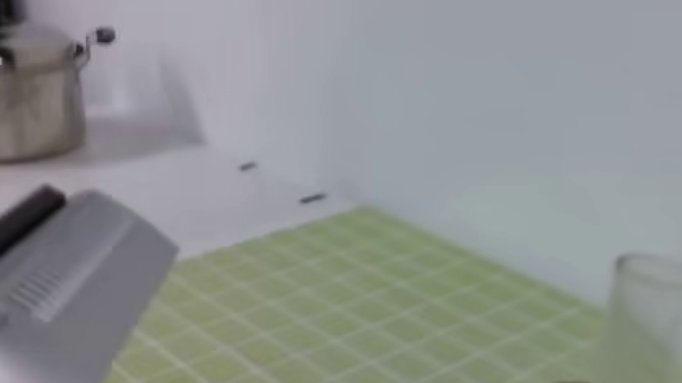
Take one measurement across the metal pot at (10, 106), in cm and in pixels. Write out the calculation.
Actual size ≈ 18.4 cm
Edges: (21, 25), (21, 159)
Apparent size = 159 − 25 = 134 px
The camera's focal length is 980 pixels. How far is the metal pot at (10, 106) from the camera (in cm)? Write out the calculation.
Distance = focal length × actual size ÷ apparent size = 980 × 18.4 ÷ 134 = 134.6 cm
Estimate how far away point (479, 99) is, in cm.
95.4
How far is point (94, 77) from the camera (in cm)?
153.9
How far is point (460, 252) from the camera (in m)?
1.014
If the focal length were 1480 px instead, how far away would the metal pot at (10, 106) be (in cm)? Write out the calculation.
Distance = focal length × actual size ÷ apparent size = 1480 × 18.4 ÷ 134 = 203.2 cm
